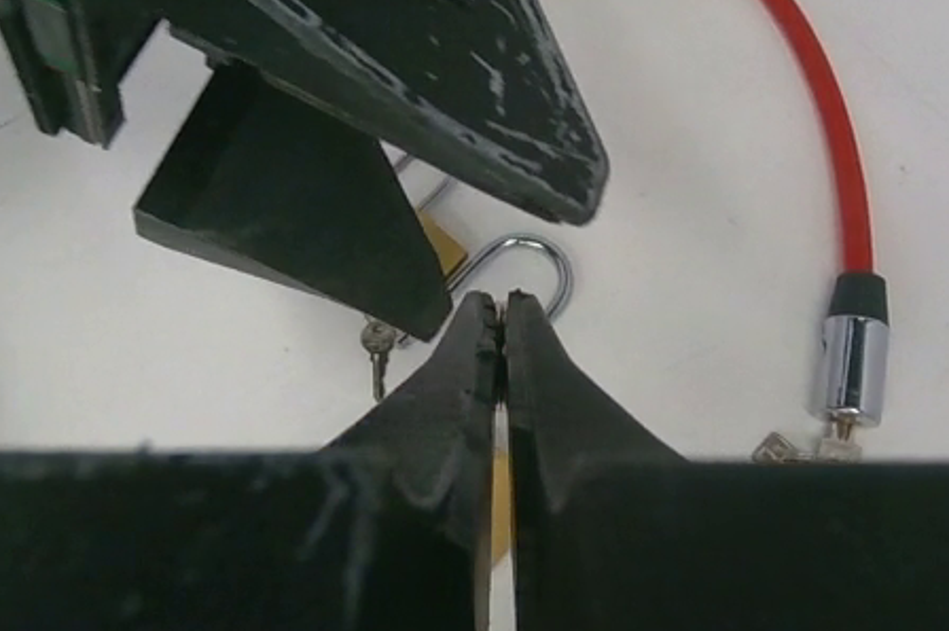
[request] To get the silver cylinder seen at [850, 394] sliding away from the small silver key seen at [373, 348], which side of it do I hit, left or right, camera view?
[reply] left
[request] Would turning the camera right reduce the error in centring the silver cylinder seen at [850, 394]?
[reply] yes
